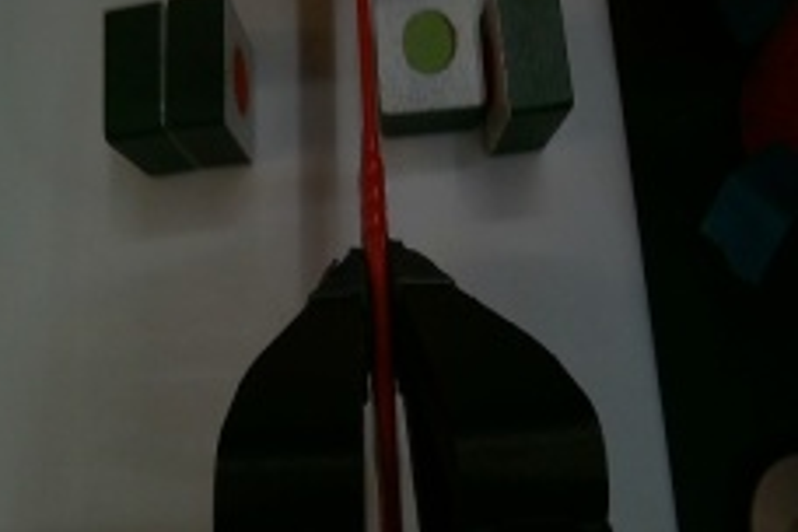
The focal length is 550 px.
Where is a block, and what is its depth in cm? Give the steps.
Position in the image: (526, 54)
Opposite edges: (484, 61), (565, 61)
Span in pixels = 565 - 484 = 81 px
Actual span ≈ 2.9 cm
Distance from the camera = focal length * actual span / span in pixels = 550 * 2.9 / 81 = 19.7 cm
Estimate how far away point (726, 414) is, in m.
0.20
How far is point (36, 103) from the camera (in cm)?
24.5
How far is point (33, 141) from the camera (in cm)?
24.2
